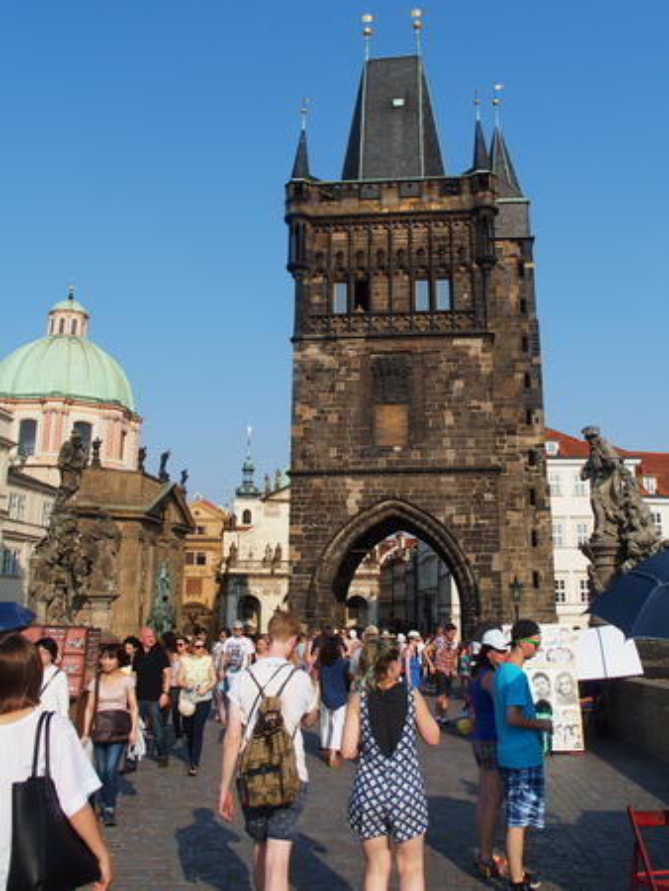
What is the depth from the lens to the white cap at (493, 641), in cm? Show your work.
Opposite edges: (480, 641), (508, 641)
Real size across the line of sight ≈ 20.9 cm
Size in the image = 508 − 480 = 28 px
Focal length ≈ 720 px
Depth = focal length × real size / size in the image = 720 × 20.9 / 28 = 537.4 cm
